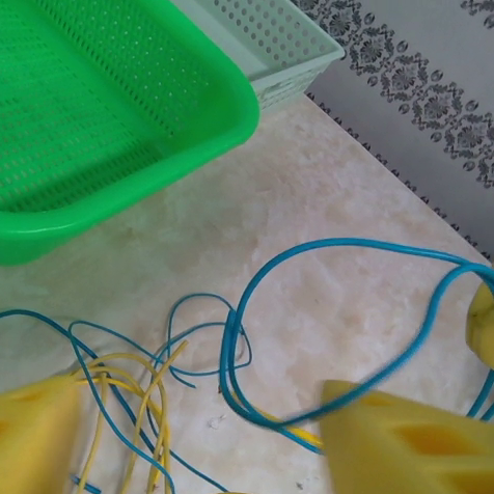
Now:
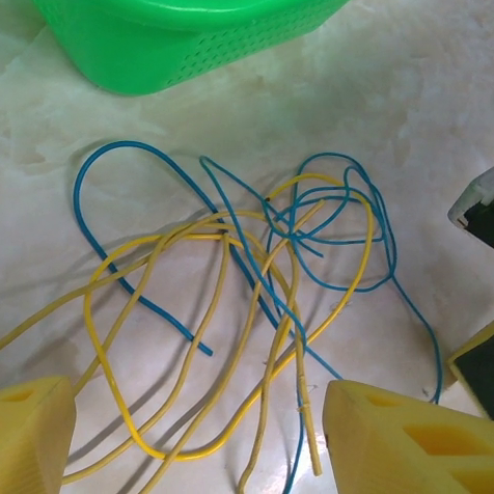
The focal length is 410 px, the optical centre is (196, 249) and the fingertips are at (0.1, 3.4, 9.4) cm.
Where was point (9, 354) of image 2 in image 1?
out of view
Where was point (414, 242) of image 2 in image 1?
[274, 348]
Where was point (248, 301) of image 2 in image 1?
[131, 435]
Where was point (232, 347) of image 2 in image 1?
[119, 482]
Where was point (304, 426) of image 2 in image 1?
out of view
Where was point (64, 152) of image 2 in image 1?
out of view
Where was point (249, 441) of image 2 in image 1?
out of view
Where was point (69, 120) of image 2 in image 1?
out of view
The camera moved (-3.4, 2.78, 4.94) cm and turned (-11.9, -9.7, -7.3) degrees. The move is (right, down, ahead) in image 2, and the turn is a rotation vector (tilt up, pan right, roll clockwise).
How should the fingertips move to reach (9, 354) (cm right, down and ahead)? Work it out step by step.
Match in image 1: out of view, so can't triangulate
Depth by eye ≈ 17.7 cm
Right of the camera = (x − centre x) × depth / focal length = (9 − 196) × 17.7 / 410 = -8.1 cm
Down from the camera = (y − centre y) × depth / focal length = (354 − 249) × 17.7 / 410 = 4.5 cm
Offset = (right, down, depth) − fingertips = (-8.1, 4.5, 17.7) − (0.1, 3.4, 9.4) = (-8.2, 1.1, 8.3) cm
Between the fingers? no
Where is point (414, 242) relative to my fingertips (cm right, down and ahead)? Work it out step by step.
Match in image 1: (274, 348)
Lens distortion: small
Corrected for the turn = (274, 348) rotated by (11.9, 9.7, 7.3) degrees = (337, 277)
Shift in x = 337 − 414 = -77 px
Pixels from centre = 337 − 196 = 141 px
Depth = (focal length × move right − pixels from centre × move ahead) / shift = (410 × (-3.4) − 141 × 4.94) / (-77) = (-1394 − 696.54) / (-77) = -2090.54 / (-77) = 27.1 cm
Right of the camera ≈ 14.6 cm
Down from the camera ≈ -0.5 cm
Offset = (right, down, depth) − fingertips = (14.6, -0.5, 27.1) − (0.1, 3.4, 9.4) = (14.5, -3.9, 17.7) cm
Between the fingers? no
